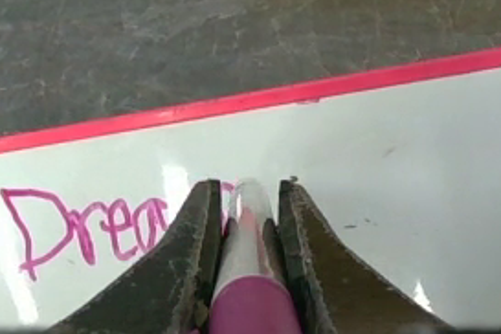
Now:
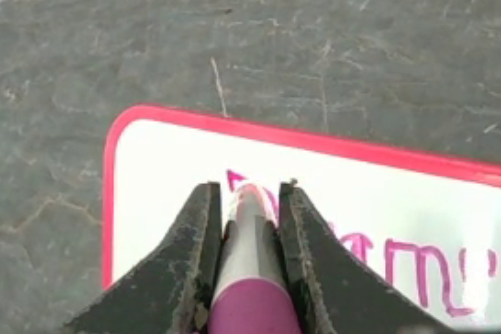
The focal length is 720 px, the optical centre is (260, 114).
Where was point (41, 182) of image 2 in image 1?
out of view
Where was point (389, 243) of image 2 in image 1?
hidden
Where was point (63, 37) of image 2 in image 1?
out of view
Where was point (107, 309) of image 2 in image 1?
on the gripper
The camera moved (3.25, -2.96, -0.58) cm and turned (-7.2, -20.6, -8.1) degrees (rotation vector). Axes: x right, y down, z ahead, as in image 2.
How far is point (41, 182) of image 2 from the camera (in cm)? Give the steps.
Match in image 1: out of view, so can't triangulate
Depth ≈ 59.8 cm
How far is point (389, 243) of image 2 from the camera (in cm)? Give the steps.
Match in image 1: hidden, so can't triangulate
Depth ≈ 22.8 cm
